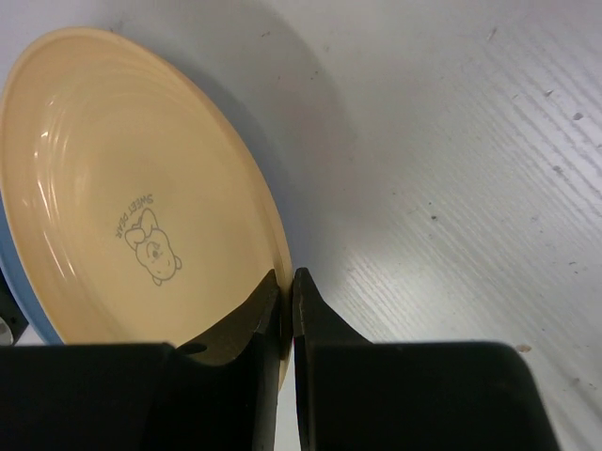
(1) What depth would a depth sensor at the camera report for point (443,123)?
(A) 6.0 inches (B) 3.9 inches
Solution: (A) 6.0 inches
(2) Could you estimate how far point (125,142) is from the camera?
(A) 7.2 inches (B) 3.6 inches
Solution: (A) 7.2 inches
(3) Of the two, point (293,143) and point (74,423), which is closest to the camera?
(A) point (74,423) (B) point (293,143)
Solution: (A) point (74,423)
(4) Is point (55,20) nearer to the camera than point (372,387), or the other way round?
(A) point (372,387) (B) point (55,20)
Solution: (A) point (372,387)
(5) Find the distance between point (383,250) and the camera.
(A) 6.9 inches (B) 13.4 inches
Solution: (A) 6.9 inches
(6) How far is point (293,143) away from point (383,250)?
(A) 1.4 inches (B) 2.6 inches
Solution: (B) 2.6 inches
